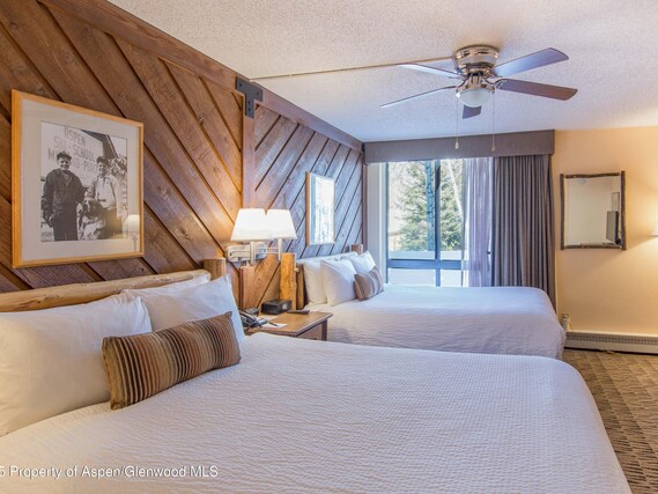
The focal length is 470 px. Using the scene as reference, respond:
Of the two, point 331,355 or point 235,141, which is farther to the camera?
point 235,141

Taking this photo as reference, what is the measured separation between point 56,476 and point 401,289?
3902 mm

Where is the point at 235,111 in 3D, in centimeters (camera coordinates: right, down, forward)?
(-68, -98, 341)

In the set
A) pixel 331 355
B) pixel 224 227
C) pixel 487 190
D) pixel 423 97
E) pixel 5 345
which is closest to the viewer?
pixel 5 345

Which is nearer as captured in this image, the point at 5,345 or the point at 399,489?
the point at 399,489

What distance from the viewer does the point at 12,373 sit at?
1.52m

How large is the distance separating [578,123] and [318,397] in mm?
4494

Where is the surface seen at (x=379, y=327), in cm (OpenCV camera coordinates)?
(40, 63, 367)

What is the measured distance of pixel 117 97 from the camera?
7.97 feet

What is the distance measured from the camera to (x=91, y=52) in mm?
2280

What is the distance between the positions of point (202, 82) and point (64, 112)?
44.6 inches

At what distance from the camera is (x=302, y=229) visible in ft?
14.7

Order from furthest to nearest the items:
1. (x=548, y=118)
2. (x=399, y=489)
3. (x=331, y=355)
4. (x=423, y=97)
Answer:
(x=548, y=118)
(x=423, y=97)
(x=331, y=355)
(x=399, y=489)

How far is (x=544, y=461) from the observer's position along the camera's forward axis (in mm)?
1323

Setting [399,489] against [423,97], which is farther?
[423,97]

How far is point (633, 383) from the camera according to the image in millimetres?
4082

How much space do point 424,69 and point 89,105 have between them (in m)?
1.82

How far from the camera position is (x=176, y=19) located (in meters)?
2.50

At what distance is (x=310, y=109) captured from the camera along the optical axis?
431 cm

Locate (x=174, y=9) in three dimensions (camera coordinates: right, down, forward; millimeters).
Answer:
(-784, -1201, 2392)

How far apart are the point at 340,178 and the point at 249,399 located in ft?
12.6

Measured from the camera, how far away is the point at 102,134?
91.0 inches

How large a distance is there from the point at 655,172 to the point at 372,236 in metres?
3.28
